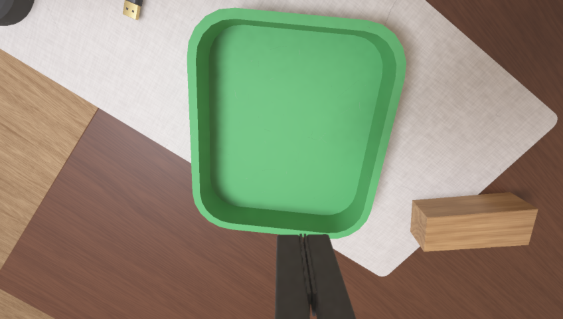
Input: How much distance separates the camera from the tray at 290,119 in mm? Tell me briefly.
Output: Relative to the camera, the tray at 290,119 sits at a depth of 255 mm.
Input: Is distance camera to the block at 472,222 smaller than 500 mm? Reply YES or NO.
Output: YES
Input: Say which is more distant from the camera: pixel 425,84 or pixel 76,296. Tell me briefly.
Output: Ranking pixel 425,84 and pixel 76,296 by depth, the farther comes out as pixel 76,296.
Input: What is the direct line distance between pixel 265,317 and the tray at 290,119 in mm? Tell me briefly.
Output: The segment joining pixel 265,317 and the tray at 290,119 has a length of 291 mm.
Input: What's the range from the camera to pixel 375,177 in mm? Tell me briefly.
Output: From the lens, pixel 375,177 is about 237 mm away.
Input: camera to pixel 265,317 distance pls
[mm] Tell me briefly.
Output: Pixel 265,317 sits 364 mm from the camera.
